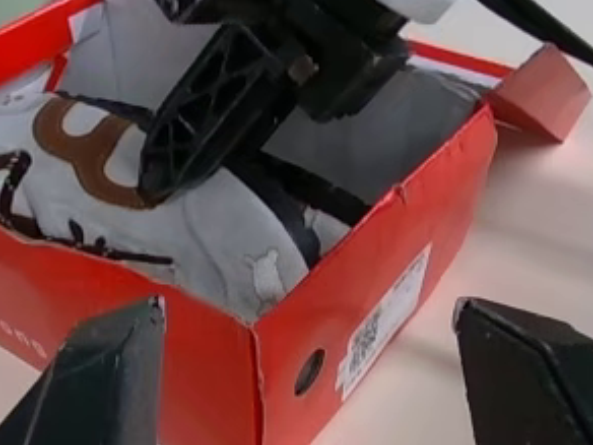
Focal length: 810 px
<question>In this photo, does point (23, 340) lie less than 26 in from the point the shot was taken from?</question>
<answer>Yep</answer>
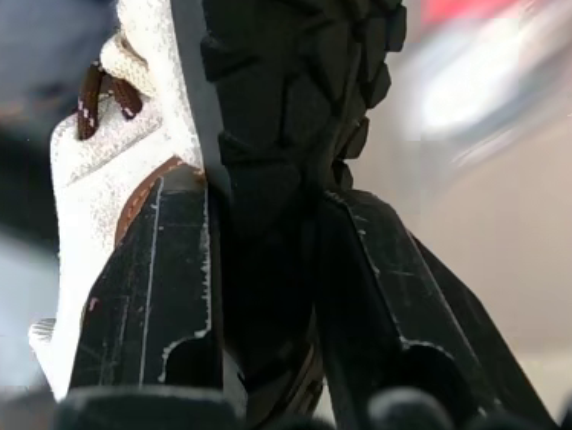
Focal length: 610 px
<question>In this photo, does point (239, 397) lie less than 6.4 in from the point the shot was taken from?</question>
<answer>Yep</answer>
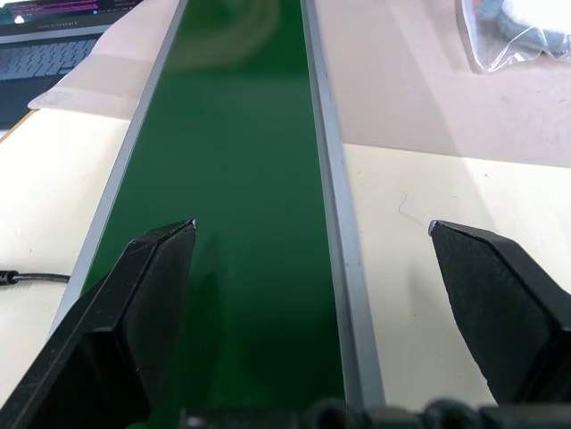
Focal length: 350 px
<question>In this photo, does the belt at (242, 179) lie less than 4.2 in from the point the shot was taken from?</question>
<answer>Nope</answer>
